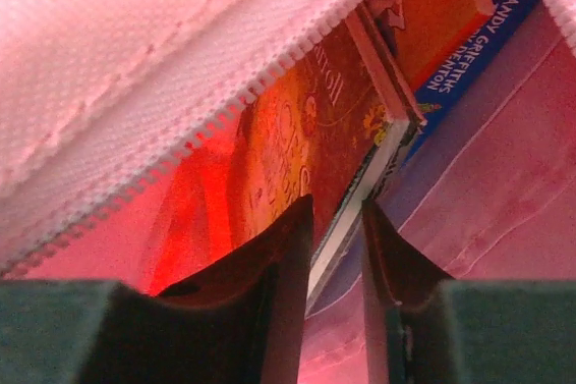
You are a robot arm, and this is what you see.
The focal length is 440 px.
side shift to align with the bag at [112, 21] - left by 3.5 cm
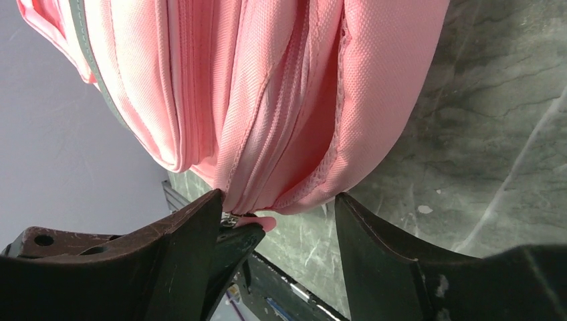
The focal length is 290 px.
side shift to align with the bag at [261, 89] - left by 0.4 cm
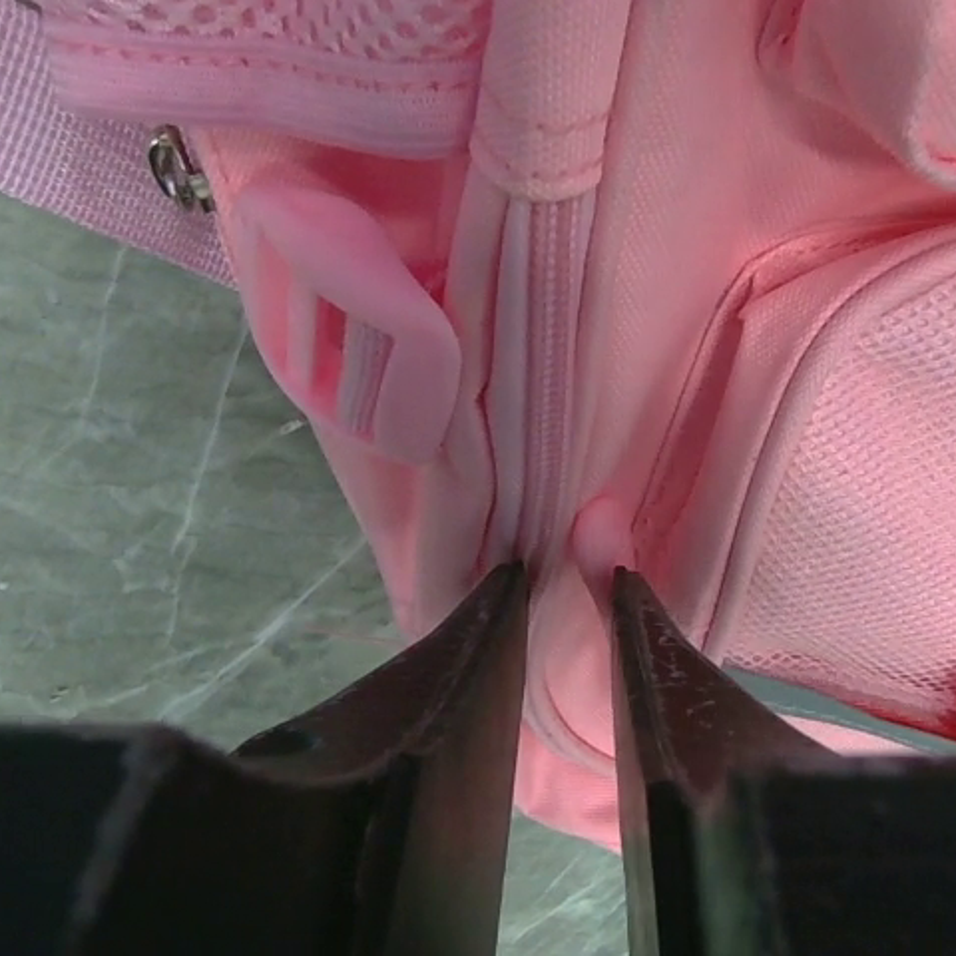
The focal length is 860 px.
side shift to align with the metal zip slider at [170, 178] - left by 6.6 cm
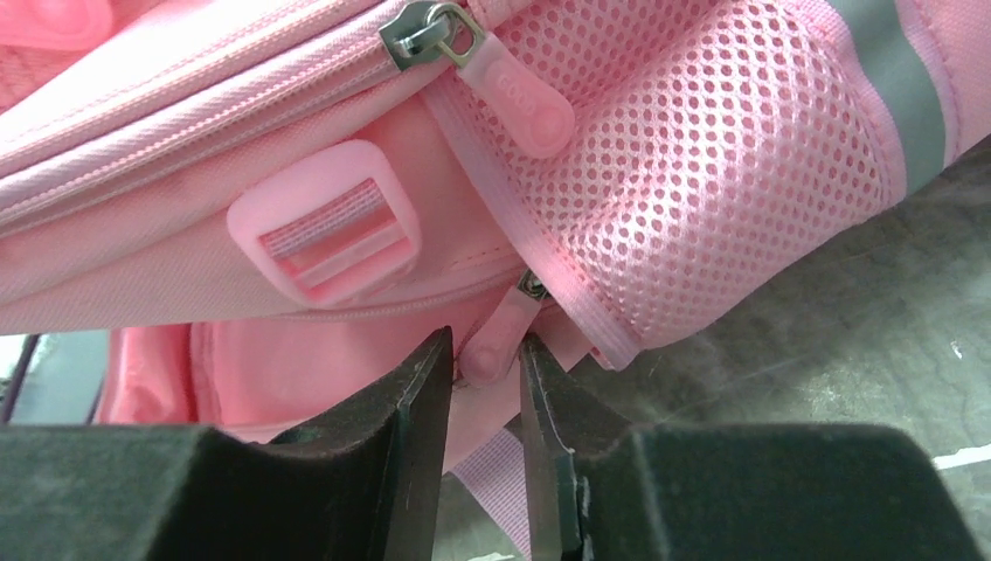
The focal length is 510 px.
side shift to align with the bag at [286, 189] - left by 3.8 cm
